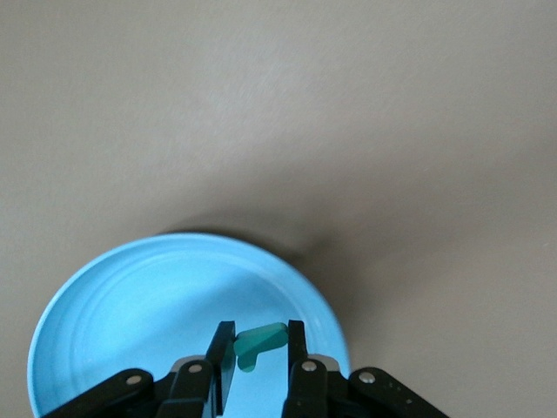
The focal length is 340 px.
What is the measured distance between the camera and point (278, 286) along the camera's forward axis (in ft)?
0.71

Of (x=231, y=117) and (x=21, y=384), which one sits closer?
(x=231, y=117)

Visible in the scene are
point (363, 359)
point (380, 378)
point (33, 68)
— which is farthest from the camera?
point (363, 359)

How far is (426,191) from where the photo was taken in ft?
0.72

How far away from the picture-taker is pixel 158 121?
0.672ft

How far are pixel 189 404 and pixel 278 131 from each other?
159mm

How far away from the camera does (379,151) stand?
21.5 cm

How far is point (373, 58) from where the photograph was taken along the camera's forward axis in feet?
0.67

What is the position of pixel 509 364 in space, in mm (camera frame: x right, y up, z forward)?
(168, -112, 246)

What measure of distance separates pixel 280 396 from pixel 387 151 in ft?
0.59

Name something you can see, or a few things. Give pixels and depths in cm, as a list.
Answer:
- blue plate (130,306): 21.9 cm

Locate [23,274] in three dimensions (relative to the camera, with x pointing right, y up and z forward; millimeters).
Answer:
(-168, -40, 217)

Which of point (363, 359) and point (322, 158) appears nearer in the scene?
point (322, 158)

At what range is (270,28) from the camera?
0.651 ft

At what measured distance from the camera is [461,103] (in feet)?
0.69

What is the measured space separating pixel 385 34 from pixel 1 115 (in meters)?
0.23

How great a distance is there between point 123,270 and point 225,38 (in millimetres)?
154

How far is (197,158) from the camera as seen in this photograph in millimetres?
210
